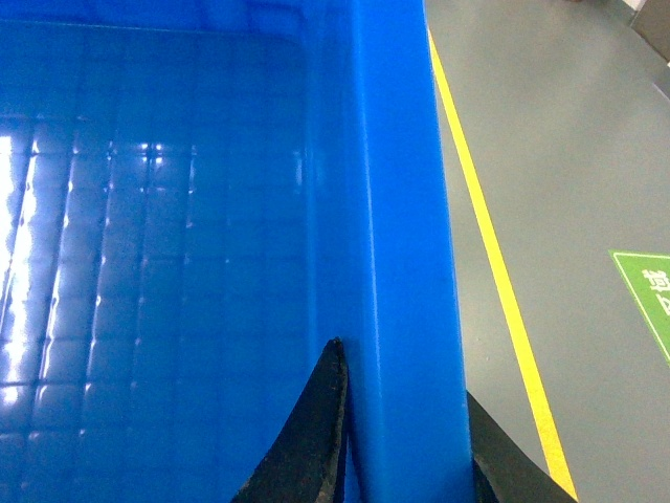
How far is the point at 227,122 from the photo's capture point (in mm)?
239

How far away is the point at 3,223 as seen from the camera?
0.215 m

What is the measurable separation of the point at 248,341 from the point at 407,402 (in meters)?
0.158

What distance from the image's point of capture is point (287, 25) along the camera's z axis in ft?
0.797

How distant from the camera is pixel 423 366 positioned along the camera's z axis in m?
0.069

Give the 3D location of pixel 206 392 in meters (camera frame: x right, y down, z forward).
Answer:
(-0.067, 0.065, 0.205)

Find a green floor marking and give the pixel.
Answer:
[647,293]

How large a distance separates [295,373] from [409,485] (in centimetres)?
15.2

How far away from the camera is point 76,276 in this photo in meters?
0.213

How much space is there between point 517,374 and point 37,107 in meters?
1.233

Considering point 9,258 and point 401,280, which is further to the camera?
point 9,258

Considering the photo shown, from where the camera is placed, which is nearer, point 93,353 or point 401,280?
point 401,280

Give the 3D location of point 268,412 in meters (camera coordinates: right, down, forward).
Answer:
(-0.037, 0.075, 0.206)

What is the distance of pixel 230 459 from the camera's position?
0.198 meters

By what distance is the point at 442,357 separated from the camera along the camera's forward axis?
69mm

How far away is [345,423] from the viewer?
0.072m
